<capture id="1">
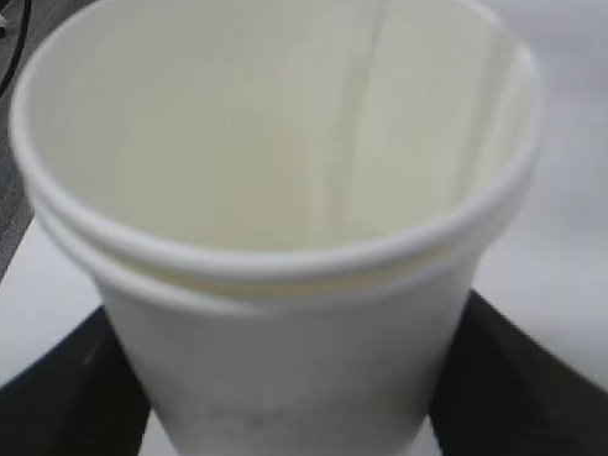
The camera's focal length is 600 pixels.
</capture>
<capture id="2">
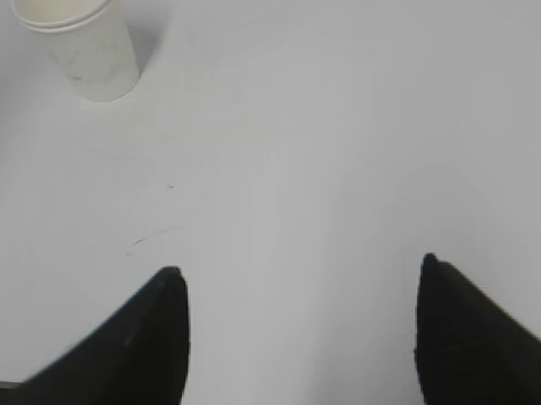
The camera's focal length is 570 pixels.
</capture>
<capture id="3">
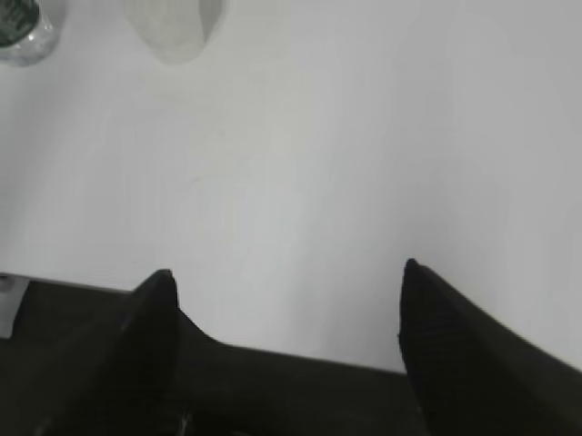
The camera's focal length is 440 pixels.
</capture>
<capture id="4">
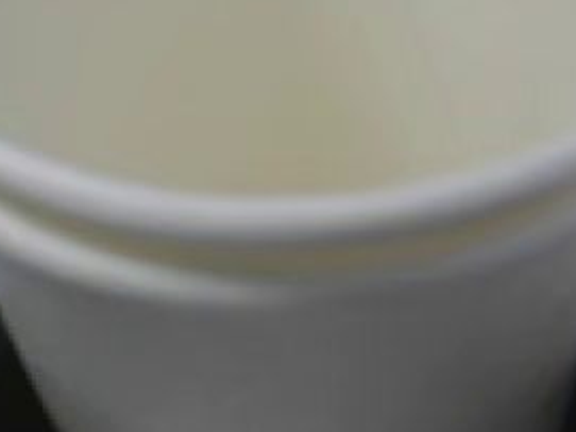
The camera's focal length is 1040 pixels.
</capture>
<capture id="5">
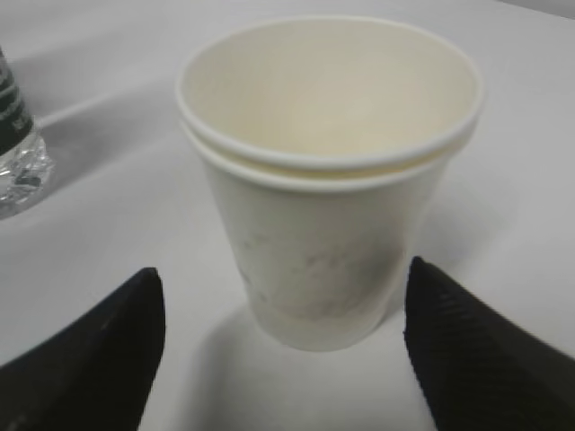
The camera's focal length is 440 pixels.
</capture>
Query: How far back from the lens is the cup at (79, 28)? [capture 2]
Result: About 40.2 cm
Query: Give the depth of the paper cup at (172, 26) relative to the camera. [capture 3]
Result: About 38.5 cm
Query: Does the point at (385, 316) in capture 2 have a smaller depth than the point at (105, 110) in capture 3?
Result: Yes
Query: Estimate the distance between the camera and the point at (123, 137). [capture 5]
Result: About 25.6 cm
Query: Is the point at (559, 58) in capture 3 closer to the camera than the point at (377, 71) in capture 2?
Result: Yes
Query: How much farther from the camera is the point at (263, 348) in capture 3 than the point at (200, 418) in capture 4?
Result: 22.9 cm
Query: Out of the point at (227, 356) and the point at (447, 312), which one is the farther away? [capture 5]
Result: The point at (227, 356)
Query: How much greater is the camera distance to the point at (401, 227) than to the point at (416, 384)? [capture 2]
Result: About 5.5 cm
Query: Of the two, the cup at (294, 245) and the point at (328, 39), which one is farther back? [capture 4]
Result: The point at (328, 39)
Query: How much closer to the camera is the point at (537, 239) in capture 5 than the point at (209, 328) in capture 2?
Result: 17.0 cm
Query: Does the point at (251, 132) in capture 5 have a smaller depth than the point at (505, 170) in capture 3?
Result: Yes
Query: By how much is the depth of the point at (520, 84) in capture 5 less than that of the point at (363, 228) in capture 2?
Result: 9.6 cm
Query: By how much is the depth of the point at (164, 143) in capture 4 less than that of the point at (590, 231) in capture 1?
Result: 10.2 cm
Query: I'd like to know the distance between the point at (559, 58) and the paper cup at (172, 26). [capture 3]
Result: About 33.9 cm
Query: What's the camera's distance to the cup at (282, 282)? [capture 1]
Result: About 7.1 cm
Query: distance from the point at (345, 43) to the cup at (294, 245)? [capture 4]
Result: About 6.8 cm
